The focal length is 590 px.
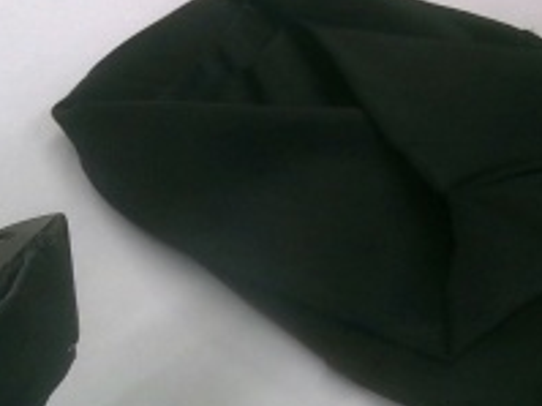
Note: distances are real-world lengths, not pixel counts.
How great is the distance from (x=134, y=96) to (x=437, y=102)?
0.105m

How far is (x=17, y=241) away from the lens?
0.272 ft

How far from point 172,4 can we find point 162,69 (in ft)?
0.122

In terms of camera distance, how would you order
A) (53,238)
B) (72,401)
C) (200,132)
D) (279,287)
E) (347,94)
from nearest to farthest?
(53,238) < (72,401) < (279,287) < (200,132) < (347,94)

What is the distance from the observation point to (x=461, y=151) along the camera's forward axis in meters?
0.201

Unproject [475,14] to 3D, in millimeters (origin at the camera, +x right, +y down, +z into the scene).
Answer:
(84, -78, 244)

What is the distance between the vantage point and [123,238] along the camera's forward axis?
0.537 ft

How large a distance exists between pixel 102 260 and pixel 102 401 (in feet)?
0.124

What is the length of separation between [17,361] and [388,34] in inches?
7.38

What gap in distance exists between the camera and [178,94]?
194 millimetres

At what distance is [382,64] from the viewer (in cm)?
21.4

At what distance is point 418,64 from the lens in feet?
0.716

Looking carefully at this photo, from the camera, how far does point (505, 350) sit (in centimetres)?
16.2

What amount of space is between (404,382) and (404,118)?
0.093 m

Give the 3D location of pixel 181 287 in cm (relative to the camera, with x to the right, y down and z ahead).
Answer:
(-2.4, 2.3, 15.9)

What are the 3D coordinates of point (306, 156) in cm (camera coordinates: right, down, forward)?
(1.1, -1.5, 18.9)

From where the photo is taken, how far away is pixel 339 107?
0.202m

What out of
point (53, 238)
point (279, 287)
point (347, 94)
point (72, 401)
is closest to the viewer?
point (53, 238)

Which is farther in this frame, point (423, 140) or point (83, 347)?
point (423, 140)

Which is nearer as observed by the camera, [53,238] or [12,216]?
[53,238]

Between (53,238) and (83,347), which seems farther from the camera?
(83,347)

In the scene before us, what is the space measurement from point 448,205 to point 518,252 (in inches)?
0.99

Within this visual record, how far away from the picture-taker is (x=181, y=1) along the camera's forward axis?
222mm
